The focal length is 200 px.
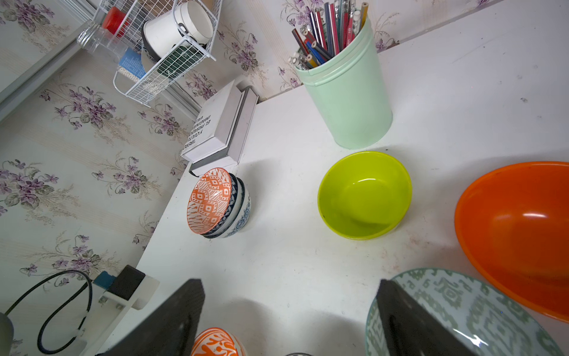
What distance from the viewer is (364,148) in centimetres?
33.6

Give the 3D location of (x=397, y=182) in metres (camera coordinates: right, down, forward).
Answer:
(0.138, 0.007, 0.247)

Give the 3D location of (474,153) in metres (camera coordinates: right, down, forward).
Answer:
(0.231, -0.027, 0.244)

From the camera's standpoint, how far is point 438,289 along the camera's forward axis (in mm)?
174

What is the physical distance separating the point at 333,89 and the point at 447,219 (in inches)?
7.72

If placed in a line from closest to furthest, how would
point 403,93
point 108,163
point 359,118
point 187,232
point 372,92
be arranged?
point 372,92 < point 359,118 < point 403,93 < point 187,232 < point 108,163

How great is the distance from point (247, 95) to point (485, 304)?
0.632 meters

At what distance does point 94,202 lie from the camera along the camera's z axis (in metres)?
0.550

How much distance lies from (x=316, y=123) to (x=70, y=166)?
642 mm

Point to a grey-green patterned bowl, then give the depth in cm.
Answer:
(480, 311), 15.3 cm

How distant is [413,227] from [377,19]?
1.393 ft

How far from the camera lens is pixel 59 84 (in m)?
0.521

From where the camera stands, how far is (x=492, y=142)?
0.783ft

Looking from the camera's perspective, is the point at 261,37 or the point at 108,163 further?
the point at 108,163

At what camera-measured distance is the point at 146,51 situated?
445 millimetres

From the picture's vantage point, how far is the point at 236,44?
557mm

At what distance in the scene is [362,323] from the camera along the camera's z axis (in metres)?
0.222

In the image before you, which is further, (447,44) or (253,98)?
(253,98)
